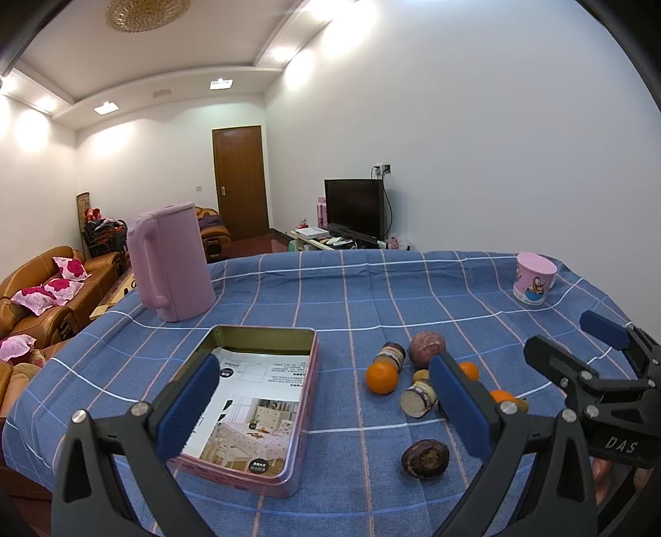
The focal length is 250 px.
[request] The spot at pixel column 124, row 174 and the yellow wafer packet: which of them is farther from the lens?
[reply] can't see any yellow wafer packet
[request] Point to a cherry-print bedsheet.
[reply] not in frame
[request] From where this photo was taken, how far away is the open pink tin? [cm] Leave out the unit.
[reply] 25.3
